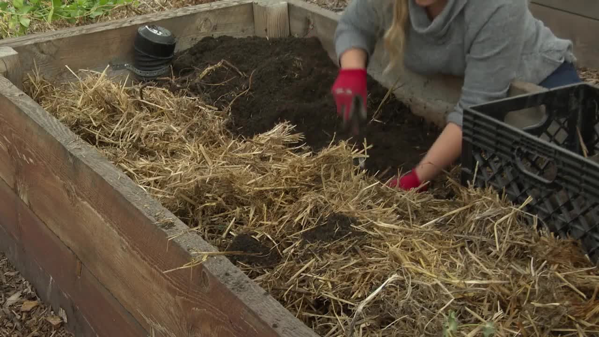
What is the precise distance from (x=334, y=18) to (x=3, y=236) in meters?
1.89

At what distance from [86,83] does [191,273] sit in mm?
1758

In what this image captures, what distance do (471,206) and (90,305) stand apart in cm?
132

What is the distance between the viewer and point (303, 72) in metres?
3.34

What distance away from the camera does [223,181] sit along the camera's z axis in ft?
7.25

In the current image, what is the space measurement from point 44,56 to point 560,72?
91.9 inches

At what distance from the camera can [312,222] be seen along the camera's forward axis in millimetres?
2006

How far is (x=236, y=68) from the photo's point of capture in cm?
342

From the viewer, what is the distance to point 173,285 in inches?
70.6

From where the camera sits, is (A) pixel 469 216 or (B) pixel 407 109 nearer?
(A) pixel 469 216

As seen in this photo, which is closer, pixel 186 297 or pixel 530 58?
pixel 186 297

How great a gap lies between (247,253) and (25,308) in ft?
4.90

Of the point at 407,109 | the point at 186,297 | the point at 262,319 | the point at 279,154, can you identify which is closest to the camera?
the point at 262,319

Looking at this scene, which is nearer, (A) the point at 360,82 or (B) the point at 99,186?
(B) the point at 99,186

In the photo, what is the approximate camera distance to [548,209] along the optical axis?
2004 millimetres

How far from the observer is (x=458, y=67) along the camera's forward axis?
9.14 feet

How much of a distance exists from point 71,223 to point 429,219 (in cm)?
119

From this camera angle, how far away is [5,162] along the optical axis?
2830 millimetres

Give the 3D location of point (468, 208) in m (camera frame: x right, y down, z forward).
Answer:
(0.51, 0.12, 2.12)

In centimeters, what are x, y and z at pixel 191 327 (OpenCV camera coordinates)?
(-27, 40, 175)

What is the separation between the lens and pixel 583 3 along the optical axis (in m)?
4.25

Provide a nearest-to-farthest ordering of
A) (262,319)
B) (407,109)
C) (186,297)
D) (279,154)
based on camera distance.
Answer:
1. (262,319)
2. (186,297)
3. (279,154)
4. (407,109)

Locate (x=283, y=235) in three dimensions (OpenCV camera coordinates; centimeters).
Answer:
(-4, 19, 200)
